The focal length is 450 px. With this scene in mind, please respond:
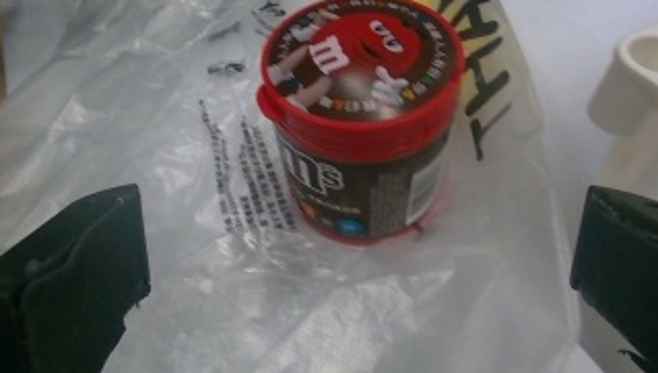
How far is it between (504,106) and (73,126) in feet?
0.52

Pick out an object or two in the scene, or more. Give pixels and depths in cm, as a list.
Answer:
- tub [357,114]: 12.6 cm

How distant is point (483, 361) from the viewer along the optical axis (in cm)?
14.5

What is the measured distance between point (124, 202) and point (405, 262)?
0.11m

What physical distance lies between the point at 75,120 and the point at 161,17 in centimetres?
9.3

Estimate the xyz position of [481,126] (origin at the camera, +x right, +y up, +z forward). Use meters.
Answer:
(0.060, 0.023, 0.176)

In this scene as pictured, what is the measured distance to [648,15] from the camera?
0.825 feet

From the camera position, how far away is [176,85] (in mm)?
236

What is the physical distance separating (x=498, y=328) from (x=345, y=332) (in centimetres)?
5.1

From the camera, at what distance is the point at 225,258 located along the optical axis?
15.5 cm

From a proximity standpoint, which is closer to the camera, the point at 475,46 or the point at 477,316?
the point at 477,316

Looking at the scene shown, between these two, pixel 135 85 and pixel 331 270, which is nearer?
pixel 331 270

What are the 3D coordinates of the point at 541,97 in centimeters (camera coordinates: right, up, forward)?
(10.5, 4.4, 22.3)

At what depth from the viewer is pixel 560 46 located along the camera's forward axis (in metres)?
0.24

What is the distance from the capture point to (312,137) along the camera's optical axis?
133 millimetres

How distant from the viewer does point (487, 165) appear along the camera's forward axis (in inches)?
6.67

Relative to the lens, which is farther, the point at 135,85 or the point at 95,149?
the point at 135,85

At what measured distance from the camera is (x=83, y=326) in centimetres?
6.7
